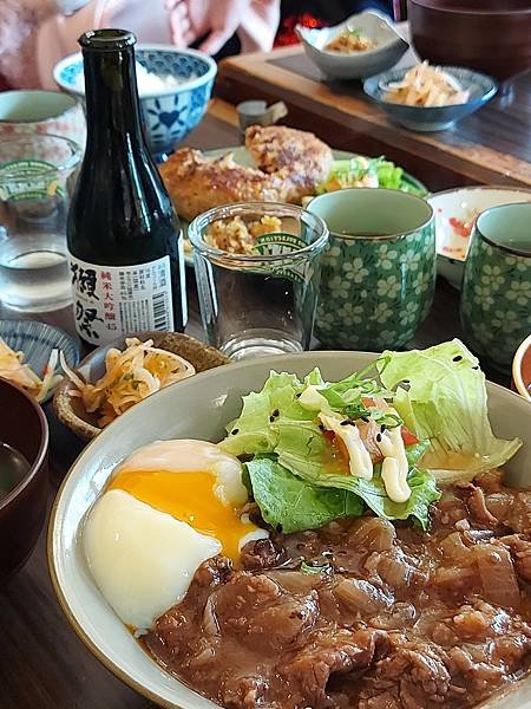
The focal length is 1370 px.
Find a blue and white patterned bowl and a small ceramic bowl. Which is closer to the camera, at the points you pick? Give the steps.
Blue and white patterned bowl: at (159, 104), depth ≈ 85.5 cm
Small ceramic bowl: at (97, 370), depth ≈ 66.3 cm
Compare the depths: 66.3 < 85.5
Closer: small ceramic bowl
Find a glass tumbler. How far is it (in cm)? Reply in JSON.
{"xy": [257, 277], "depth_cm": 68.0}
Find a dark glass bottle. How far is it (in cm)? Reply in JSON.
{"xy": [122, 209], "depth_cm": 68.6}
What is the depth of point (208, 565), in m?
0.528
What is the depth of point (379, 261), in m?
0.672
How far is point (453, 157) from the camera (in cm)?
87.2
